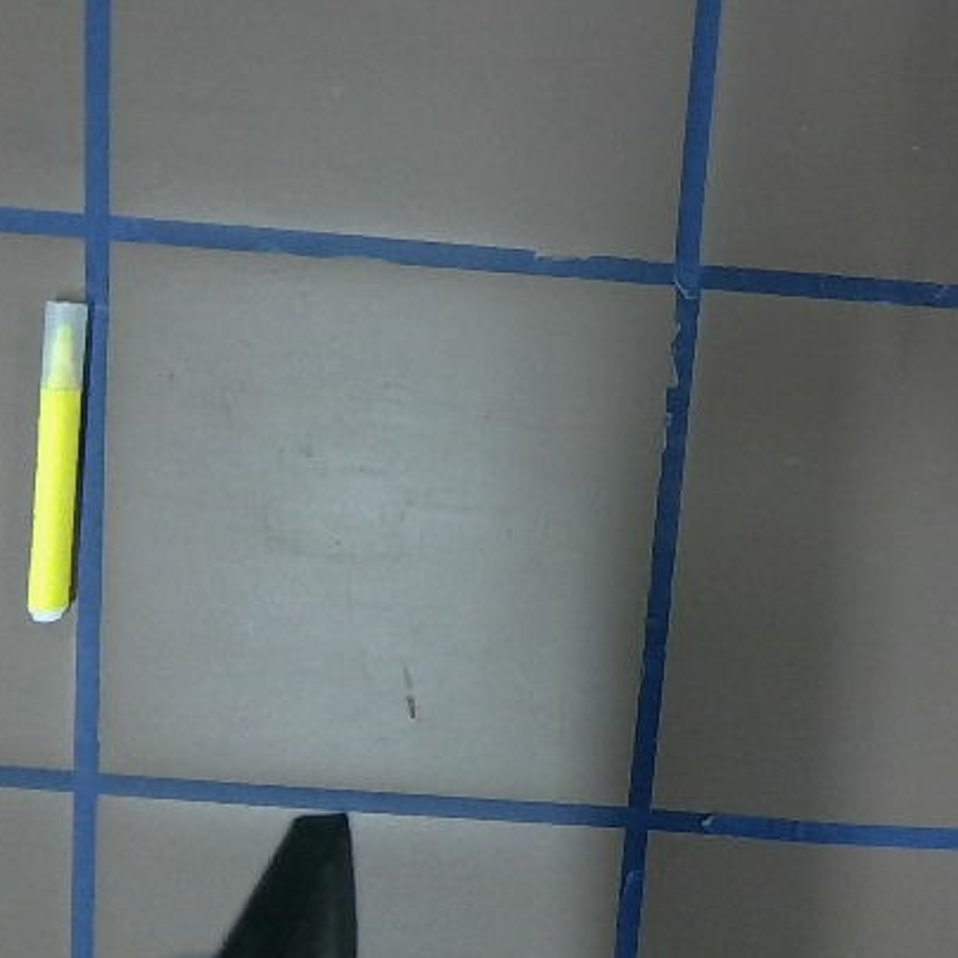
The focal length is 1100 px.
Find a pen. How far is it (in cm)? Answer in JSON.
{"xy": [50, 577], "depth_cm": 46.1}
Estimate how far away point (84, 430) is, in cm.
45.9
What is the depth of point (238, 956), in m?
0.111
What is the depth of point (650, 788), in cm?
49.0
